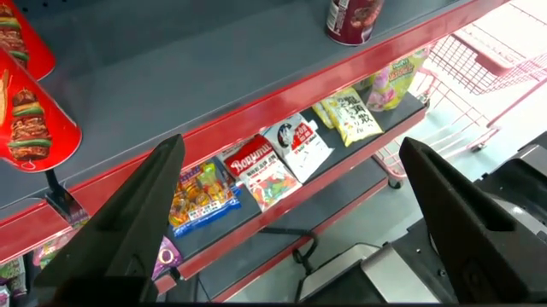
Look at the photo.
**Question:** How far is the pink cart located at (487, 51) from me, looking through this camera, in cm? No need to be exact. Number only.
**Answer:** 73

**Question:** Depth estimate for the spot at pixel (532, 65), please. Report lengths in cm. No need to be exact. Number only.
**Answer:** 76

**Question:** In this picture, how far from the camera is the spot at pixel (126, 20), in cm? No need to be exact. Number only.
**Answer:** 40

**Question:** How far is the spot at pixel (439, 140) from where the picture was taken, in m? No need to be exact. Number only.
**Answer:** 1.46

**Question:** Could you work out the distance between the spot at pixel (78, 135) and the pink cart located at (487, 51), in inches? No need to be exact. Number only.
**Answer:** 36

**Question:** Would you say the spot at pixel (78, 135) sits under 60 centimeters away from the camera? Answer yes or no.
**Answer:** yes

